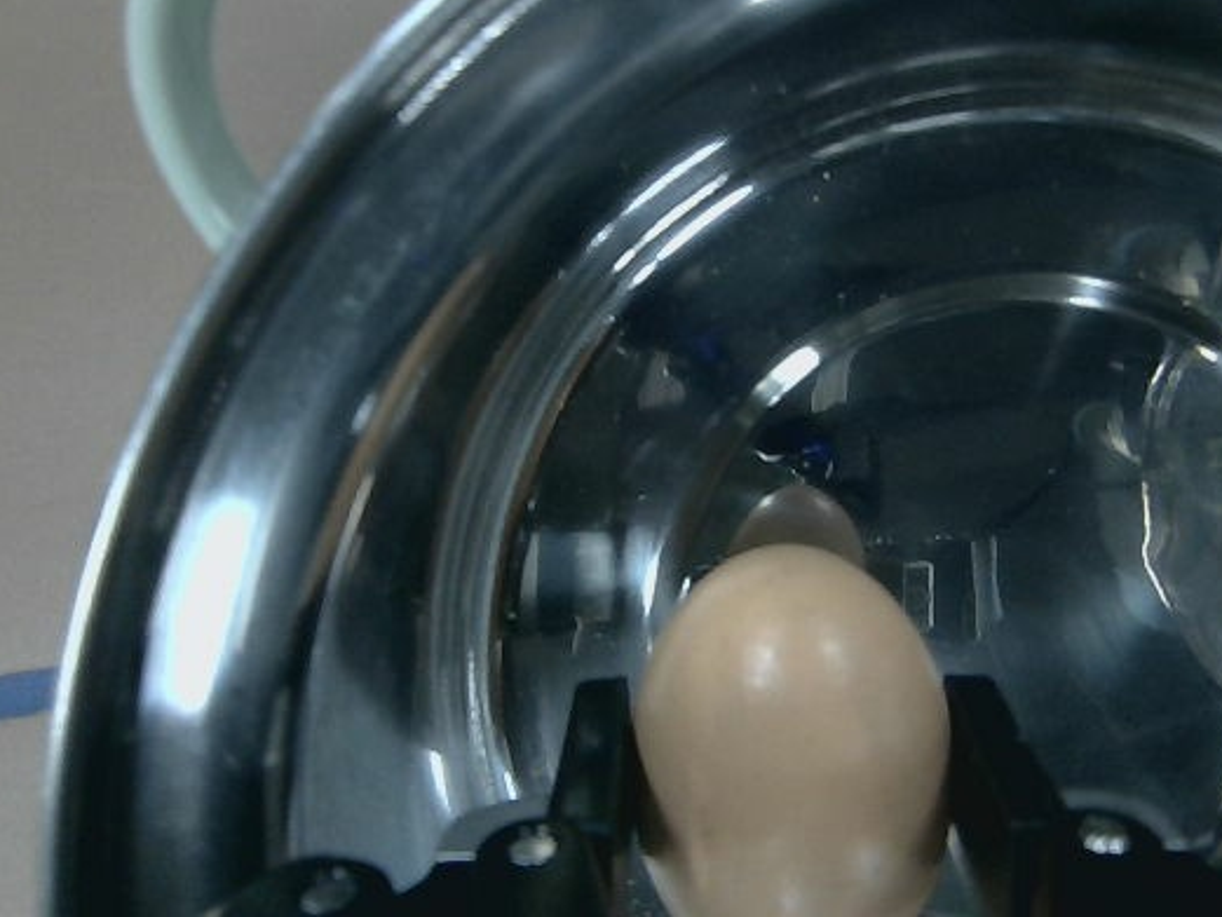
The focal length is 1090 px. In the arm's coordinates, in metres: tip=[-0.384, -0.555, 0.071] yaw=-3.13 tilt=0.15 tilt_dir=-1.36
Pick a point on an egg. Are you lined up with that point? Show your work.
Egg: at (789, 700)
Going straight down, the gripper lands at: (782, 748)
Offset right in the picture ~ 0.000 m
Offset up in the picture ~ 0.014 m
Picture right, in the arm's axes = (cos(yaw), sin(yaw)) = (cos(-3.13), sin(-3.13)) = (-1.000, -0.012)
Picture up, in the arm's axes = (-sin(yaw), cos(yaw)) = (0.012, -1.000)
Move = offset right * picture right + offset up * picture up = 0.000 * (-1.000, -0.012) + 0.014 * (0.012, -1.000) = (0.000, -0.014) m
New position = tip + move = (-0.384, -0.555) + (0.000, -0.014) = (-0.384, -0.569) m
Distance to move = sqrt(0.000**2 + (-0.014)**2) = 0.014 m
Lined up (within 0.02 m)? 0.014 < 0.02, so yes
